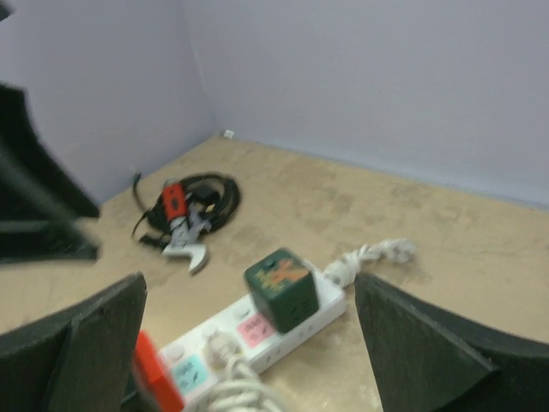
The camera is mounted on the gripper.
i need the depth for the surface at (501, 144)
about 20.9 inches
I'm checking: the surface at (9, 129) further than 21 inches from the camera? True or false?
false
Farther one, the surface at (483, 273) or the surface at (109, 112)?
the surface at (109, 112)
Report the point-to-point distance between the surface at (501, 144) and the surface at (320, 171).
about 11.0 inches
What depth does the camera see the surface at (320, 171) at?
about 26.9 inches
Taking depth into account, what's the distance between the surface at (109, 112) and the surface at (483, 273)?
about 27.4 inches
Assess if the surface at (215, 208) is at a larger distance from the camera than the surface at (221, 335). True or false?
true
